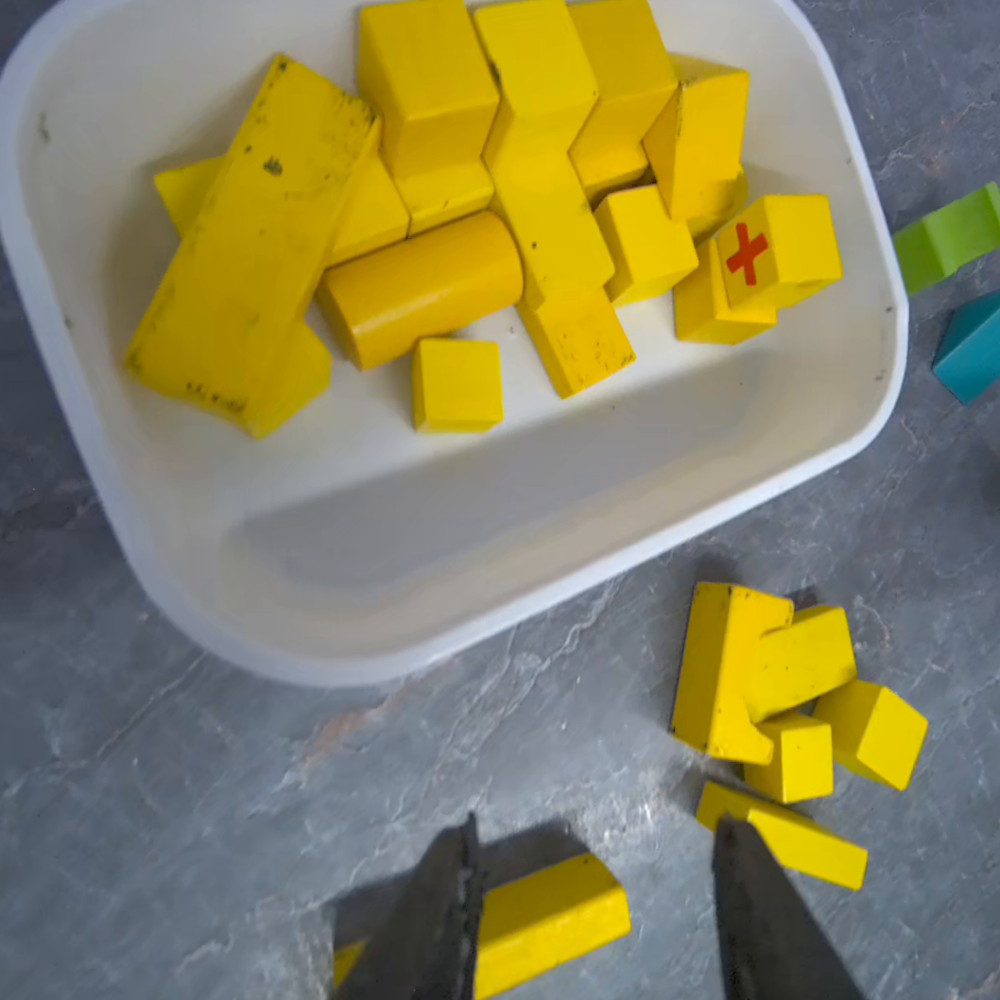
Going by the picture, should the red-crossed cube at (778,249) be shifted right or left to make it more off-centre? right
A curtain drawn sideways across the camera's view hides the cylinder at (419,286) sooner than the red-crossed cube at (778,249). Was it drawn from the left or right? left
